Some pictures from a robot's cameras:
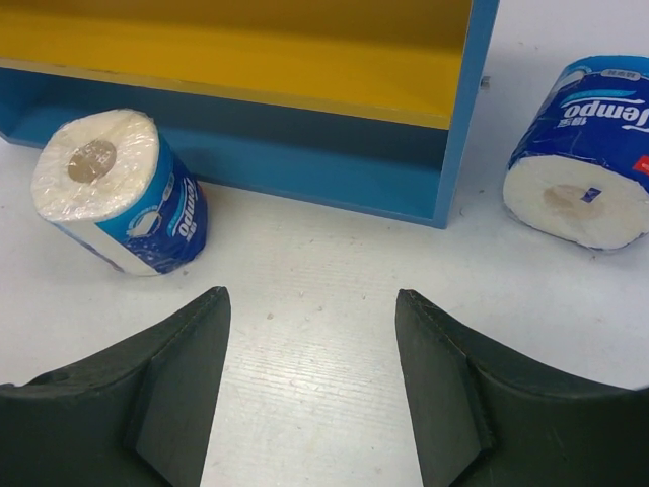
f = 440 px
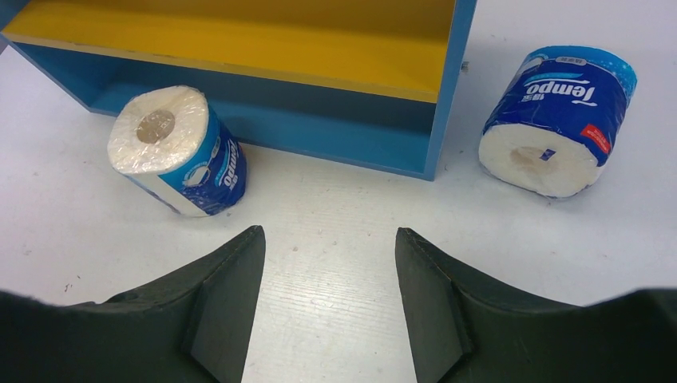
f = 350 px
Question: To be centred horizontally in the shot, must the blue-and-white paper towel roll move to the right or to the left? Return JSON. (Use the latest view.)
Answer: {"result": "left"}

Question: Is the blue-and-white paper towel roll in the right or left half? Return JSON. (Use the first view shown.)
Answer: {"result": "right"}

